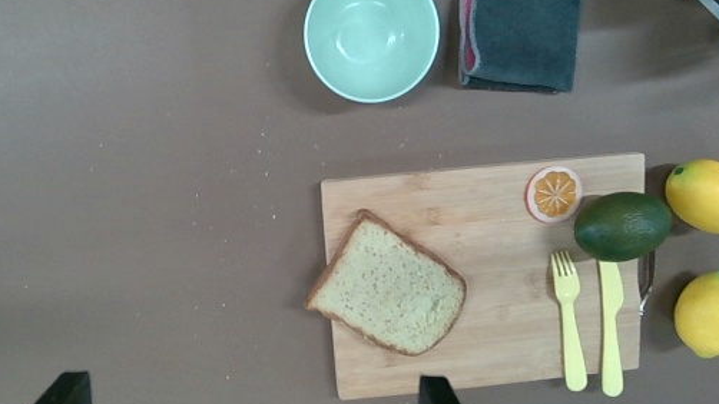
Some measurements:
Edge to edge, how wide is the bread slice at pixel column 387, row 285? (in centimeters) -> About 14.0 centimeters across.
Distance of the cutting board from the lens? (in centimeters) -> About 56.1 centimeters from the camera.
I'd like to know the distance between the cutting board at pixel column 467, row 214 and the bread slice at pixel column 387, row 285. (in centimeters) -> Approximately 10.9 centimeters.
